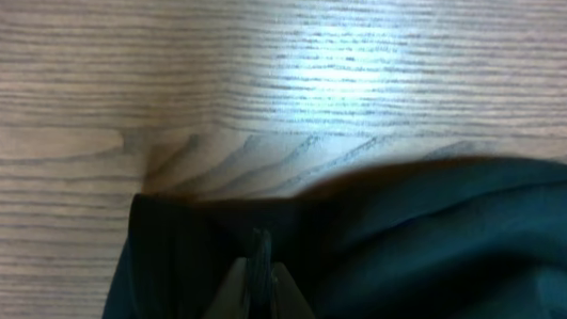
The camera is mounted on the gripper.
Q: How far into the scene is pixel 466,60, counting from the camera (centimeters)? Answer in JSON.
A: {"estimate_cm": 18.3}
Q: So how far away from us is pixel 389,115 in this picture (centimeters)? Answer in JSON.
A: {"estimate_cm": 18.5}
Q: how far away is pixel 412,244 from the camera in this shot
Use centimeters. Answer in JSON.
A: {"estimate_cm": 19.4}
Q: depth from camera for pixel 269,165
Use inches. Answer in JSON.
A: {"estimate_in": 7.3}
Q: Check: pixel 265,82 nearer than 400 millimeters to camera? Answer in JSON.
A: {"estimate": true}
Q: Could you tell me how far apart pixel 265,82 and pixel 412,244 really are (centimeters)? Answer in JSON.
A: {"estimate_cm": 11.8}
